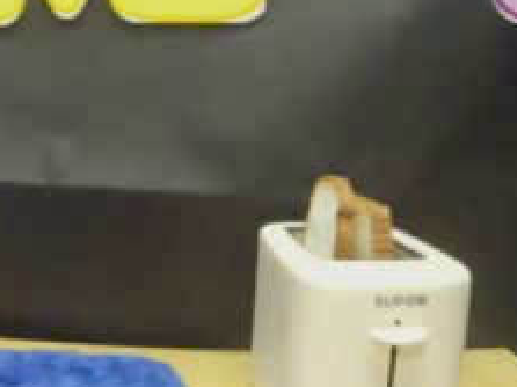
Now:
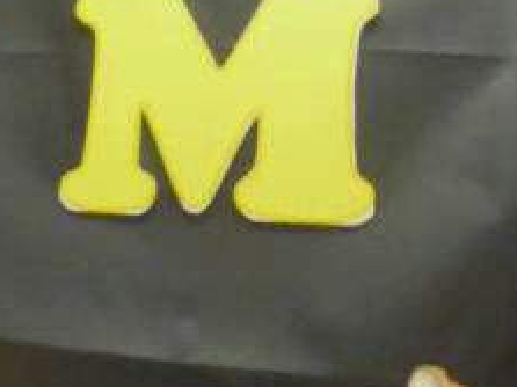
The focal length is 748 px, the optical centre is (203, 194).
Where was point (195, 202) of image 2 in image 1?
[68, 7]
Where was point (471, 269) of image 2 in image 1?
[379, 70]
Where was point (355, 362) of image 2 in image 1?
[253, 178]
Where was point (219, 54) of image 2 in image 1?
out of view
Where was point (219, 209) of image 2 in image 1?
[93, 13]
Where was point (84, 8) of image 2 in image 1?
out of view
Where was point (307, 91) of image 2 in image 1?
out of view
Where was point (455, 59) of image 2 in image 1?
out of view
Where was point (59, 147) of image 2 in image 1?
out of view
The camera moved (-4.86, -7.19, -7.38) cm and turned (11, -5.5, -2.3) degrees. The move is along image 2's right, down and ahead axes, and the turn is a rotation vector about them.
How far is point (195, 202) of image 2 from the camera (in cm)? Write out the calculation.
Same point in image 1: (68, 7)
Lens distortion: too large to triangulate
Estimated depth ≈ 76.9 cm
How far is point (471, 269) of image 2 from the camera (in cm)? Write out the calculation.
Same point in image 1: (379, 70)
Lens distortion: too large to triangulate
Estimated depth ≈ 67.7 cm
